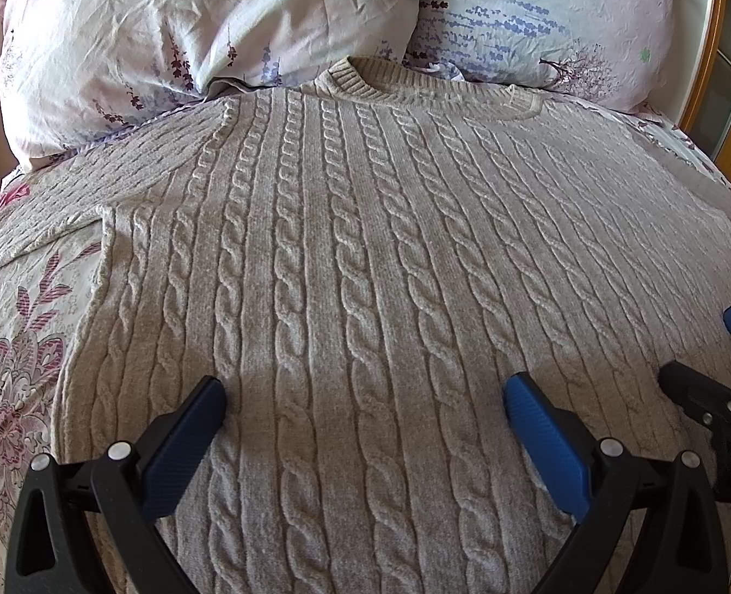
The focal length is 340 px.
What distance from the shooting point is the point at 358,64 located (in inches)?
11.63

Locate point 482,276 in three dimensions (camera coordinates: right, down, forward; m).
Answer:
(0.055, -0.009, 0.151)

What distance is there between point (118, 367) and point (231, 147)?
6.89 inches

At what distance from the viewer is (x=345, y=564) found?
8.3cm

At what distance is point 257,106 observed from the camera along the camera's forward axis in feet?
0.853

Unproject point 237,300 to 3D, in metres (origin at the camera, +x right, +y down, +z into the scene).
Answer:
(-0.056, 0.002, 0.141)

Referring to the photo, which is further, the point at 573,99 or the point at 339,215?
the point at 573,99

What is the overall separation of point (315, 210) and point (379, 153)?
7.4cm

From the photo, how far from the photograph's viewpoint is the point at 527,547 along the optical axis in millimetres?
82

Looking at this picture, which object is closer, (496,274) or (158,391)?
(158,391)

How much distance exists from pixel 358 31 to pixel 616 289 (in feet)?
1.076

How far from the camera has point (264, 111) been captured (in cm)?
25.3

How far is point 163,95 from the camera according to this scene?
312mm

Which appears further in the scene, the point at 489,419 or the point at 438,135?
the point at 438,135

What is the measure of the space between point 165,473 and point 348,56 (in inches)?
14.59

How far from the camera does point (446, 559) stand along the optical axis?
0.083 m

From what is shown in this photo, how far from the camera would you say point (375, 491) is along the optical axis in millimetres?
98

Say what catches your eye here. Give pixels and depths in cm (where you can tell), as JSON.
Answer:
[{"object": "pillows", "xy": [194, 12]}, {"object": "bed", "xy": [4, 366]}, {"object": "sweater", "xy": [369, 269], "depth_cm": 15.3}]
